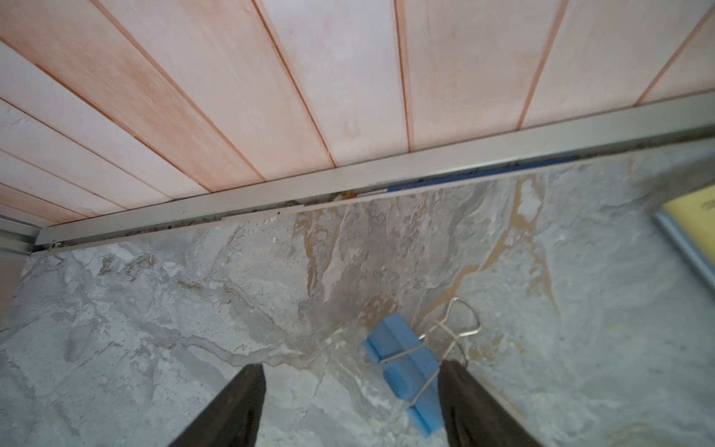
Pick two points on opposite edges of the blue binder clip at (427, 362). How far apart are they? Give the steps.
Actual span: about 5.5 cm
Edges: (390, 387), (481, 327)
Span in the image = sqrt((481 - 390)^2 + (387 - 327)^2) = 109 px
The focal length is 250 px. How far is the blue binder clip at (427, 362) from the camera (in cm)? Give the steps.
Distance = focal length * actual span / span in the image = 250 * 5.5 / 109 = 12.6 cm
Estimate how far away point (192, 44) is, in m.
0.125
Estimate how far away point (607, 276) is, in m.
0.122
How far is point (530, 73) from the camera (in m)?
0.139
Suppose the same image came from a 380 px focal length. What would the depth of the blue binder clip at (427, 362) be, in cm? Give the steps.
Distance = focal length * actual span / span in the image = 380 * 5.5 / 109 = 19.2 cm
